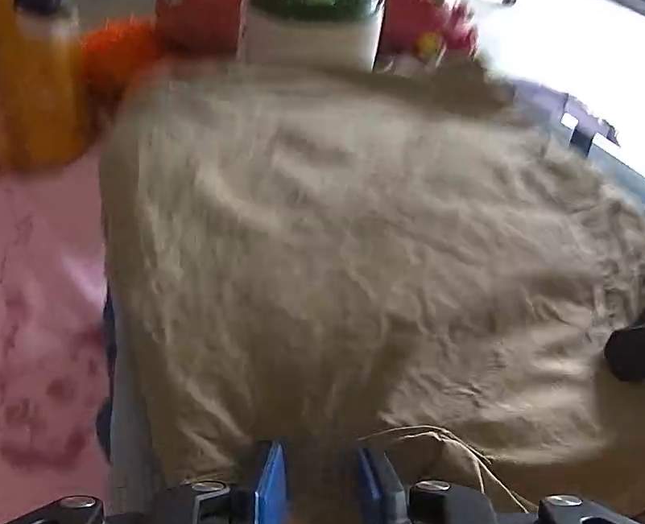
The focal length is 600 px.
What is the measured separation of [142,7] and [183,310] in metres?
1.758

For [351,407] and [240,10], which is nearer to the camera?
[351,407]

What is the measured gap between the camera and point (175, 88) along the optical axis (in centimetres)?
28.2

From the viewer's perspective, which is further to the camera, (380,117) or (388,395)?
(380,117)

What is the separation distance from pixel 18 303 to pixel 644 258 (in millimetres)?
303

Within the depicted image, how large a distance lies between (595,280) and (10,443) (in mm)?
255

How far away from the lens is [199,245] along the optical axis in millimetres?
186

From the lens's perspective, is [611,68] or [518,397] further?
[611,68]

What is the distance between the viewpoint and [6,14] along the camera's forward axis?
1.070 ft

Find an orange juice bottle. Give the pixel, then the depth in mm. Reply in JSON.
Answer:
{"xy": [18, 19], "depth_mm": 334}

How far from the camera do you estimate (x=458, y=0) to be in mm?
518

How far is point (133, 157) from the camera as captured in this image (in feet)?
0.765

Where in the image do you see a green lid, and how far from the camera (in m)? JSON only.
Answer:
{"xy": [312, 10], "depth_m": 0.327}

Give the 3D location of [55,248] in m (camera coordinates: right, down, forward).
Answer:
(-0.156, -0.010, 0.325)

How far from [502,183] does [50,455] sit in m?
0.223

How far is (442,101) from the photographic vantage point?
0.277 metres

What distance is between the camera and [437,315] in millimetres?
174

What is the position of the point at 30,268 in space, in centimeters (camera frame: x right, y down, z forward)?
(-16.6, 0.1, 31.2)

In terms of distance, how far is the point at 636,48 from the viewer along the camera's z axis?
174.0 cm

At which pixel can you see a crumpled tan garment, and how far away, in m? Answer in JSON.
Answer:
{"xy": [361, 253], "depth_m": 0.187}
